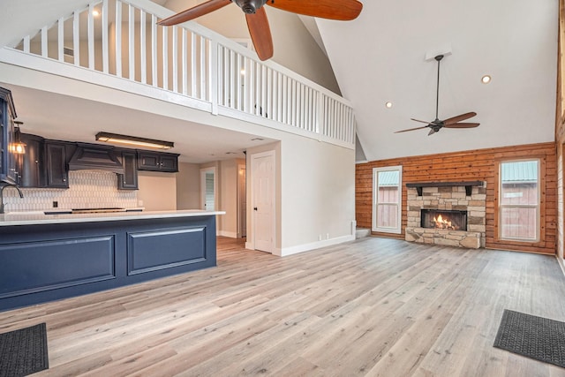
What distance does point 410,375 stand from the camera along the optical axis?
71.1 inches

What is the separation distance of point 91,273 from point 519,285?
5680 mm

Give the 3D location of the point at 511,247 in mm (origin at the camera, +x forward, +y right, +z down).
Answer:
(6180, 5301, 1369)

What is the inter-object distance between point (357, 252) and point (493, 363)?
383 cm

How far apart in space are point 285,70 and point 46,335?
526 cm

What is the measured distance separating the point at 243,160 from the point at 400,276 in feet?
16.8

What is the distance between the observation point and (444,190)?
7.08 metres

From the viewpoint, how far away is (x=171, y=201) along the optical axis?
7.36 meters

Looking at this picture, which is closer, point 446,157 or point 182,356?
point 182,356

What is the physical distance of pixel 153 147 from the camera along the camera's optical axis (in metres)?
5.36

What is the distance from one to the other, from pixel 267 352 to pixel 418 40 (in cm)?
583

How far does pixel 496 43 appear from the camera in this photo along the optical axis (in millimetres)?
4723

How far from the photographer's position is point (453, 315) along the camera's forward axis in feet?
9.00

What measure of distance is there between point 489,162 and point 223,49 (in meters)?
6.58

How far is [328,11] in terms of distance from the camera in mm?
2488

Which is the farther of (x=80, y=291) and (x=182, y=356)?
(x=80, y=291)

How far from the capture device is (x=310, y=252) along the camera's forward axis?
5.60m

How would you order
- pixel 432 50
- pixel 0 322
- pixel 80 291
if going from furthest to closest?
pixel 432 50, pixel 80 291, pixel 0 322

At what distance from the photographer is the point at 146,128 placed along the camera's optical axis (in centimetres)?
433

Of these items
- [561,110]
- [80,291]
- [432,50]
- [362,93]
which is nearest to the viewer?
[80,291]

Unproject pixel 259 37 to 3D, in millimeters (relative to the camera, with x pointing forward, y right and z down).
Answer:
(3016, -254, -1705)

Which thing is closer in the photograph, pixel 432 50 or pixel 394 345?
pixel 394 345

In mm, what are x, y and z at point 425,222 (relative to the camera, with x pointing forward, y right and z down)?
(7465, 4010, 938)
